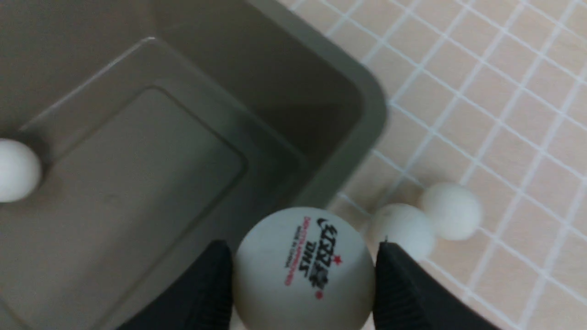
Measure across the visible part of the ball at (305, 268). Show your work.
True size ≈ 3.6 cm
Opposite edges: (234, 268), (373, 268)
Size in the image = 373 − 234 = 139 px
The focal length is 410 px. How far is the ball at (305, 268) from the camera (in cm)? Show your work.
Distance from the camera = focal length × true size / size in the image = 410 × 3.6 / 139 = 10.6 cm
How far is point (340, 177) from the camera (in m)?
0.206
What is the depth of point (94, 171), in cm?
27.6
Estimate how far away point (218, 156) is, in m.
0.293
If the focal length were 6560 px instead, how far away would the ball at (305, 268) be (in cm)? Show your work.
Distance from the camera = focal length × true size / size in the image = 6560 × 3.6 / 139 = 169.9 cm
